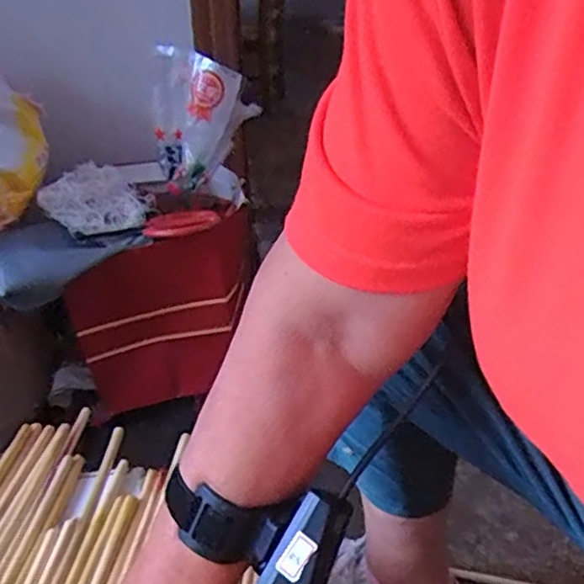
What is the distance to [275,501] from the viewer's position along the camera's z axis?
1.161 feet

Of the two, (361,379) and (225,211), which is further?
(225,211)

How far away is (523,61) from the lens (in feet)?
0.71

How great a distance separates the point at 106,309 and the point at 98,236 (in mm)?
81

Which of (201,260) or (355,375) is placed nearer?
(355,375)

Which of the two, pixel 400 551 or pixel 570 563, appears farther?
pixel 570 563

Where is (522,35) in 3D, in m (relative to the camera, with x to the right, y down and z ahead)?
(0.078, -0.087, 0.213)

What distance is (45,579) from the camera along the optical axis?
440 millimetres

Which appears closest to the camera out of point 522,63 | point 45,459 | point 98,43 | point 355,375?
point 522,63

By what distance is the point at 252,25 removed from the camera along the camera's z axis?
101.0 centimetres

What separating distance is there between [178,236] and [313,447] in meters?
0.38

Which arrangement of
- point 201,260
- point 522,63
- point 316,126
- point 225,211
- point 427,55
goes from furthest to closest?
point 225,211 → point 201,260 → point 316,126 → point 427,55 → point 522,63

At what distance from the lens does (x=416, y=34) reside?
242 millimetres

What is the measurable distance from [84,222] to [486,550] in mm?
600

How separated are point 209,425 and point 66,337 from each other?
53.5 cm

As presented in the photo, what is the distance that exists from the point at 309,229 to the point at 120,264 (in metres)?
0.39

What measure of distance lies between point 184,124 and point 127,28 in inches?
20.19

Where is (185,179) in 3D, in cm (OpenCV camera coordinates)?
(-13.2, -14.0, 77.8)

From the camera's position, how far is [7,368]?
78.5 centimetres

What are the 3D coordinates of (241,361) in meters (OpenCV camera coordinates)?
(-0.028, 0.038, 0.344)

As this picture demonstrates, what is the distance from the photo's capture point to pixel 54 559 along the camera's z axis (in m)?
0.46

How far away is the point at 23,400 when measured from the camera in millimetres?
837

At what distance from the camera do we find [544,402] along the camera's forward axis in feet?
0.80
